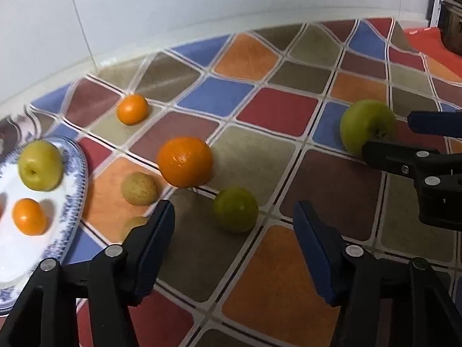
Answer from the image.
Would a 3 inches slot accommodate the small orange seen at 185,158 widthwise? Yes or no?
yes
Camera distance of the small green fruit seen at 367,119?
6.1 inches
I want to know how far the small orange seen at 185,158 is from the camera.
6.2 inches
